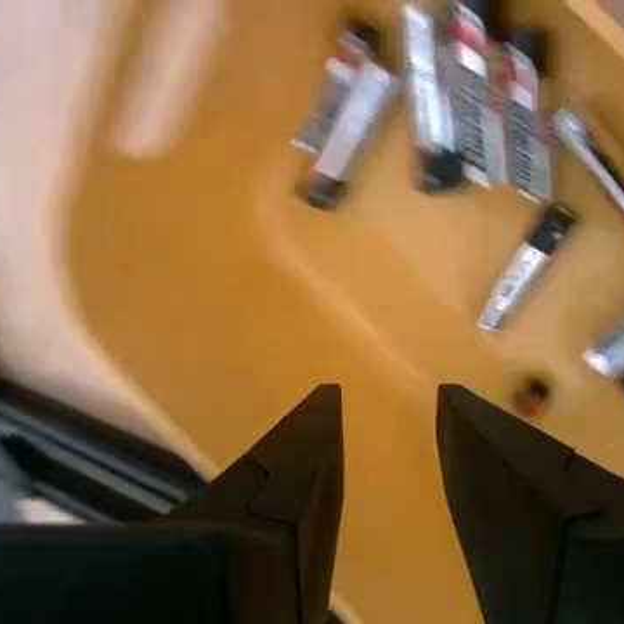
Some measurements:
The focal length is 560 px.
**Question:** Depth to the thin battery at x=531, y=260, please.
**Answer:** 16.1 centimetres

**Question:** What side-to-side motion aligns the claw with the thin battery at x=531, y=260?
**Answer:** right 4.4 centimetres

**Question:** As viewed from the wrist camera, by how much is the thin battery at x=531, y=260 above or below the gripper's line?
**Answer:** up 1.6 centimetres

